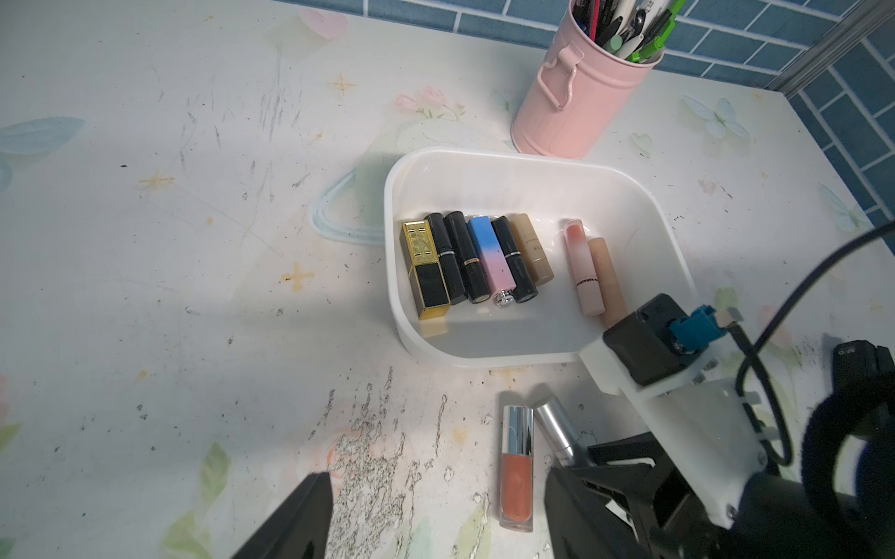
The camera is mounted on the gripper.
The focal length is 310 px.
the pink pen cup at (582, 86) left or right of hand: Right
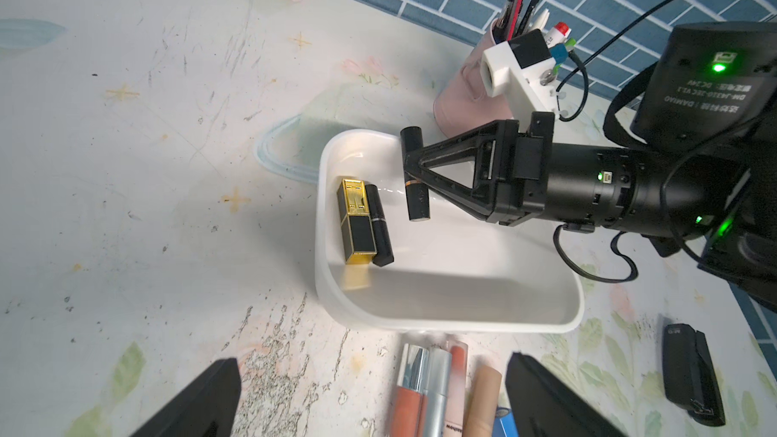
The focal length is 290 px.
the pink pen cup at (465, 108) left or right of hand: Right
